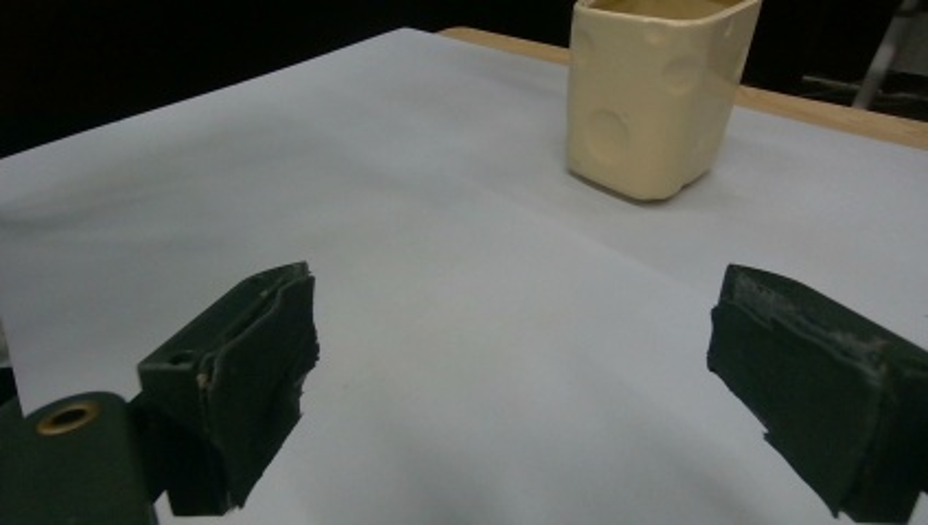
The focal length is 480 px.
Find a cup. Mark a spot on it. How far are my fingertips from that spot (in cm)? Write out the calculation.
Where the fingertips would meet: at (500, 289), depth ≈ 11.2 cm
Cup: at (659, 49), depth ≈ 23.8 cm
Forward = object depth - fingertip depth = 23.8 - 11.2 = 12.6 cm
Right of the fingertips ≈ 9.0 cm
Down from the fingertips ≈ -11.3 cm
Straight-line distance = √(forward² + right² + down²) = √(12.6² + 9.0² + (-11.3)²) = 19.2 cm
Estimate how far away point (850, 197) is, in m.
0.289
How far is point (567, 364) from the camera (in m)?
0.216
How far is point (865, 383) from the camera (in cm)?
6.0
